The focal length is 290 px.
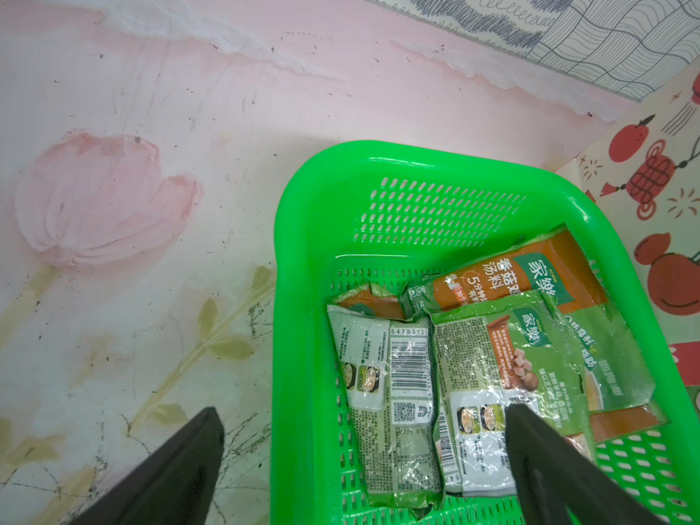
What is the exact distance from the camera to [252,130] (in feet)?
0.916

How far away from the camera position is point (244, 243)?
24.3 centimetres

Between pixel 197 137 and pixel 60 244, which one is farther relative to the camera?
pixel 197 137

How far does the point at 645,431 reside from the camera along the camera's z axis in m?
0.189

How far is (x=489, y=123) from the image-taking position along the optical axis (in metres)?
0.385

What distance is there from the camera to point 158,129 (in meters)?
0.255

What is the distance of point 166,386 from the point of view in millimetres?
199

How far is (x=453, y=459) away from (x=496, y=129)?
14.56 inches

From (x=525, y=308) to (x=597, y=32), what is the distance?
534 mm

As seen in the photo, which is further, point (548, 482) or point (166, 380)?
point (166, 380)

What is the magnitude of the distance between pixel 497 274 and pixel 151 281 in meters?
0.263

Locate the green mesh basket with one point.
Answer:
(304, 317)

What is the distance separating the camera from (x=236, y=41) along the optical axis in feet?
1.016

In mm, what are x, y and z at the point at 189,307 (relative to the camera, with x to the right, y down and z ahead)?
(-114, 30, 217)

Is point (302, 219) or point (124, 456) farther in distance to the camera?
point (124, 456)

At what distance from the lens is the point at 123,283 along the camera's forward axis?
0.211 m

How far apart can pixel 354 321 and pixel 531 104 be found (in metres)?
0.434

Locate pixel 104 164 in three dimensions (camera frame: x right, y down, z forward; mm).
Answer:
(-188, -71, 234)
